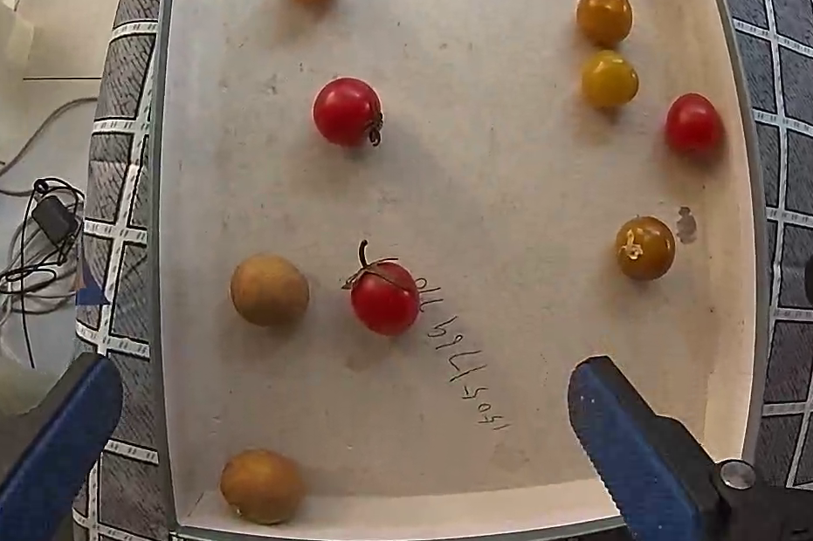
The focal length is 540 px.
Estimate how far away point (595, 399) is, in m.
0.09
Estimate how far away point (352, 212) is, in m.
0.19
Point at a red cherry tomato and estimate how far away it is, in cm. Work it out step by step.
Location: (348, 106)
Edges: (313, 112), (381, 112)
Apparent size = 381 - 313 = 68 px
True size: about 2.3 cm
Depth = focal length * true size / apparent size = 540 * 2.3 / 68 = 18.3 cm
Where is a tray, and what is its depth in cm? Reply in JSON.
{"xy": [499, 188], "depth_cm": 18.9}
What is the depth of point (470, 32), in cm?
19.7
